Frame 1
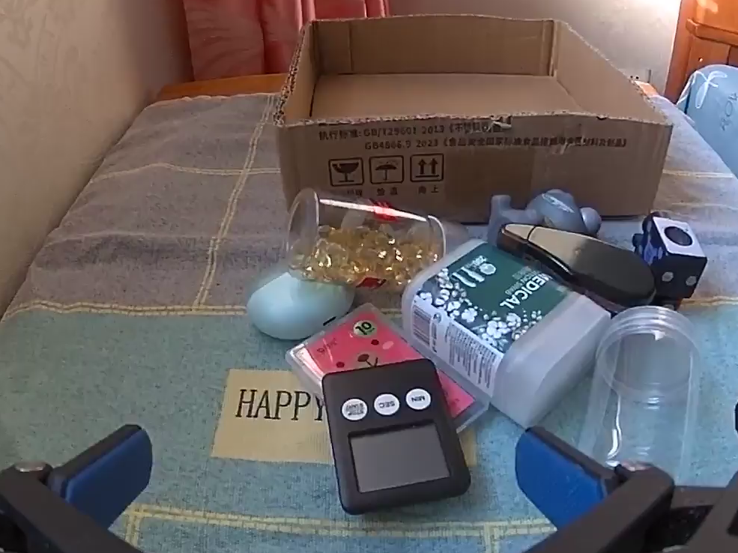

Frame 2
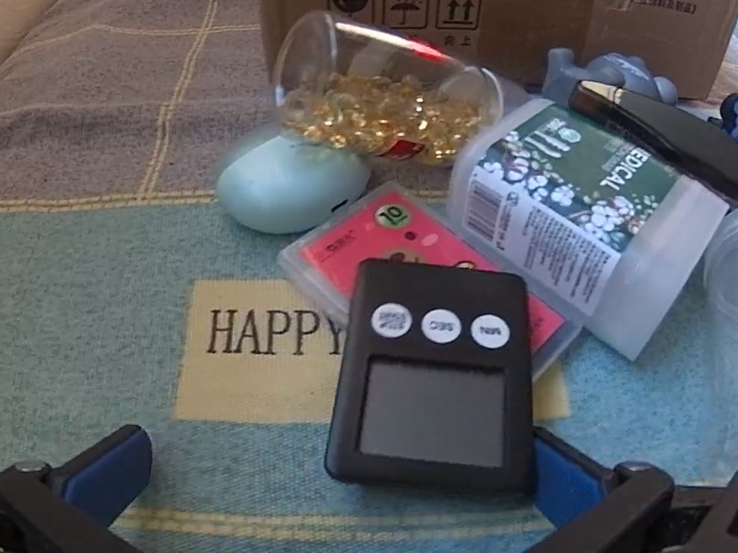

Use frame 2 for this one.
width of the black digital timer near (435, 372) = 5.0 centimeters.
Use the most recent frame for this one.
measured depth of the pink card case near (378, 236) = 18.5 centimeters.
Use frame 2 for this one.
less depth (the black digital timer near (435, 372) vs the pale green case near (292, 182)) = The black digital timer.
